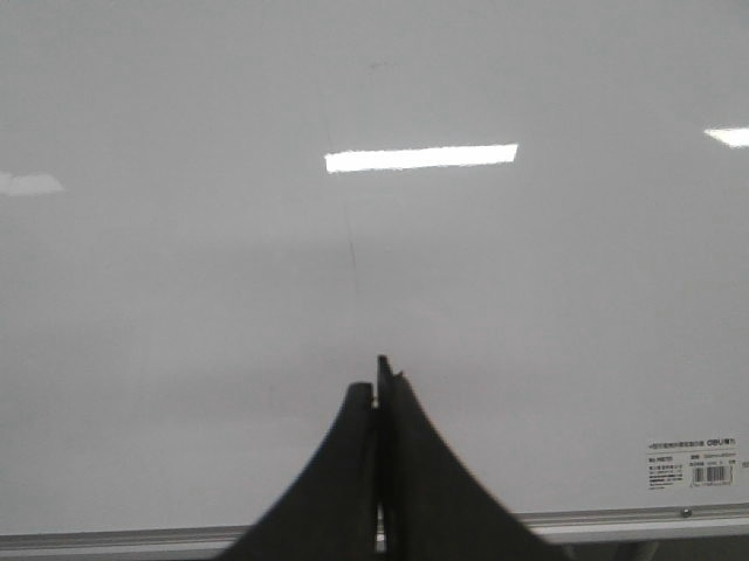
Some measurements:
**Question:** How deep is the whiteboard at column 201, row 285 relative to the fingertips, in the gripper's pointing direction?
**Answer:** That'd be 183mm.

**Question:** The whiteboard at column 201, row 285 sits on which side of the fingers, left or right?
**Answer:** Left, that's it.

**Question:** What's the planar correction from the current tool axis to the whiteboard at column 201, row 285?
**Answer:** Shift 94mm left and 45mm down.

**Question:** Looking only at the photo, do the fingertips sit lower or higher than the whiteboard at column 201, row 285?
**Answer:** The fingertips are lower in the photo.

